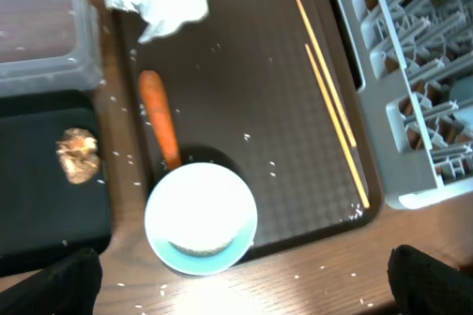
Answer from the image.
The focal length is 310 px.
Please say distance from gripper finger tip until the orange carrot. Answer in centimetres.
=> 30.6cm.
